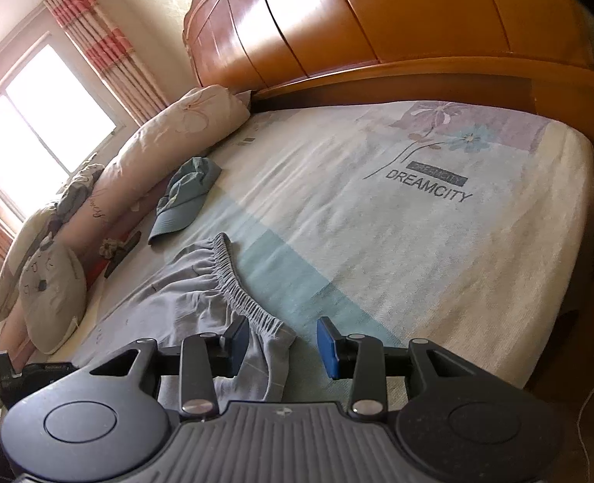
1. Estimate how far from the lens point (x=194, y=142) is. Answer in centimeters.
I'd say 81.0 centimeters.
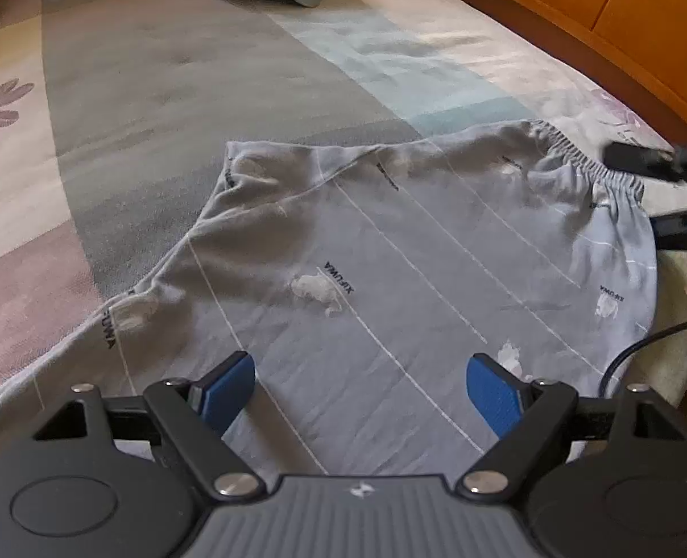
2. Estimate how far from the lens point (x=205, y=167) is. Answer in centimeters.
I'd say 22.9 centimeters.
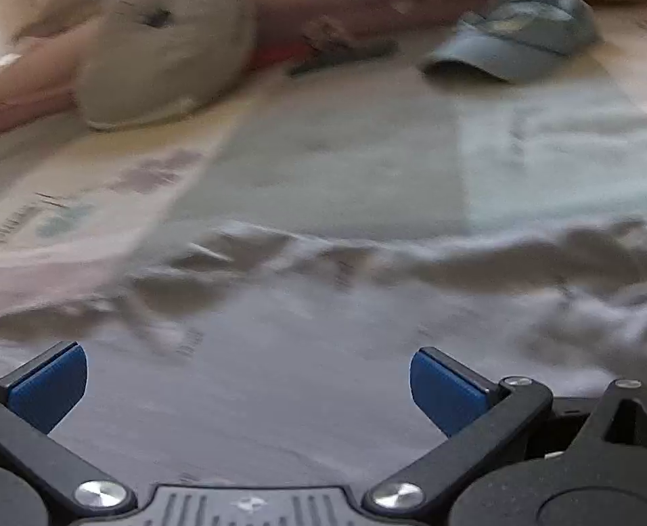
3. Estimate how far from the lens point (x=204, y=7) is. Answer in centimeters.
I'd say 68.6 centimeters.
